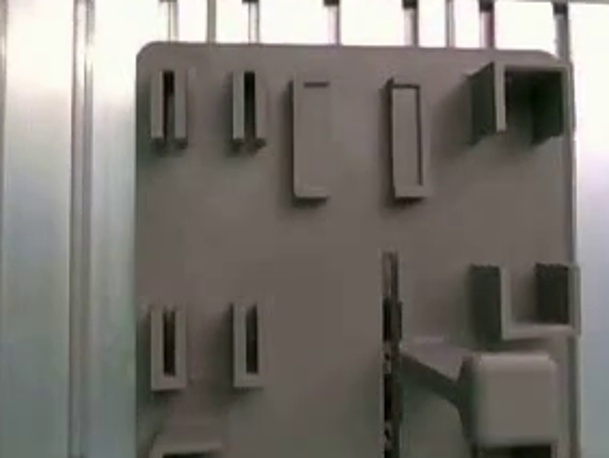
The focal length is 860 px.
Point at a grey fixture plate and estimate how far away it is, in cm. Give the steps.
Pixel: (292, 165)
Opposite edges: (137, 278), (575, 278)
Span in the image = 575 - 137 = 438 px
Actual span: about 20.0 cm
Distance = focal length * actual span / span in the image = 860 * 20.0 / 438 = 39.3 cm
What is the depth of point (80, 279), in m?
0.40
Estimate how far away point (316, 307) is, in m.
0.41
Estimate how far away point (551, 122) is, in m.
0.40
